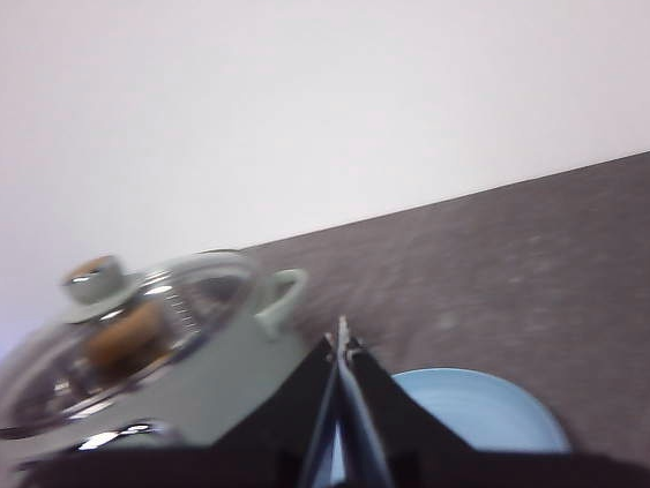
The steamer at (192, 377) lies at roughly 347 millimeters from the camera.
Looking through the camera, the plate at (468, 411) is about 380 millimeters away.
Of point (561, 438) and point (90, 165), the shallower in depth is point (561, 438).
